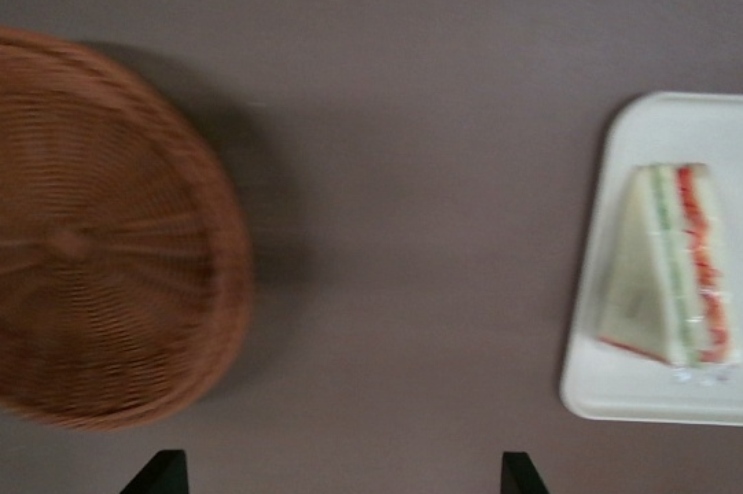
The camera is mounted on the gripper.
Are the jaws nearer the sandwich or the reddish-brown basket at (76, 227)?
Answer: the sandwich
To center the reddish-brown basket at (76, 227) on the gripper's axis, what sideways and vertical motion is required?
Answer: 0.223 m left, then 0.058 m up
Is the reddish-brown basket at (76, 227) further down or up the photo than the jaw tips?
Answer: up
